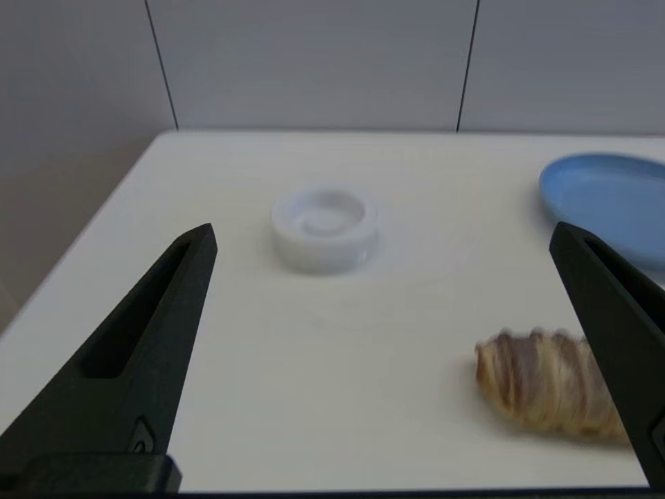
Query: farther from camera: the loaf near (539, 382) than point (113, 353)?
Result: Yes.
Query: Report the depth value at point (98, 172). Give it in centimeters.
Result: It's roughly 70.3 cm from the lens.
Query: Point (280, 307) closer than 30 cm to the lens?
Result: No.
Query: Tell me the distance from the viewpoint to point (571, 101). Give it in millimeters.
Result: Looks like 591 mm.
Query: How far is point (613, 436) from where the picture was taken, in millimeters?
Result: About 274 mm from the camera.
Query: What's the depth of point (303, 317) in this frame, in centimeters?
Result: That's 36.8 cm.
